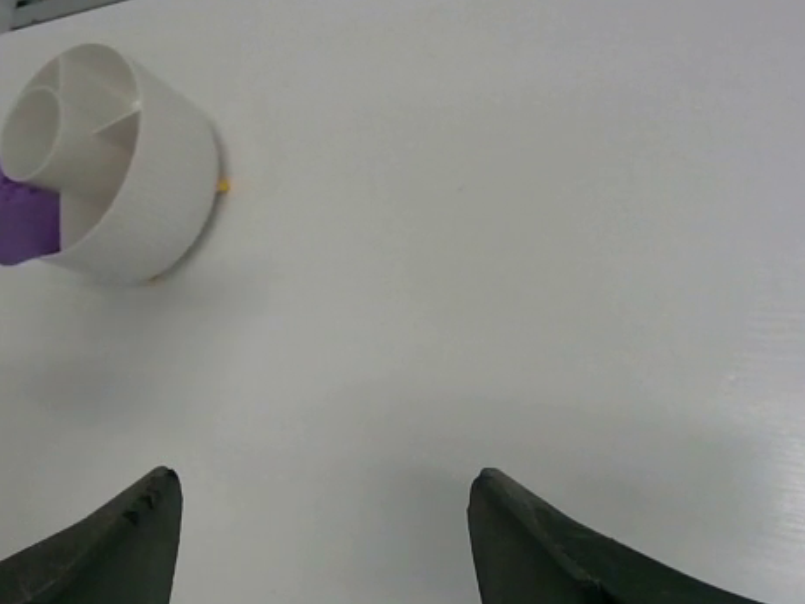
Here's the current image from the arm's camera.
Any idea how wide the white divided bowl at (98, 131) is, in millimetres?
The white divided bowl at (98, 131): about 142 millimetres.
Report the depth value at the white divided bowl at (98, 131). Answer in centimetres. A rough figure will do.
It's 43 centimetres away.
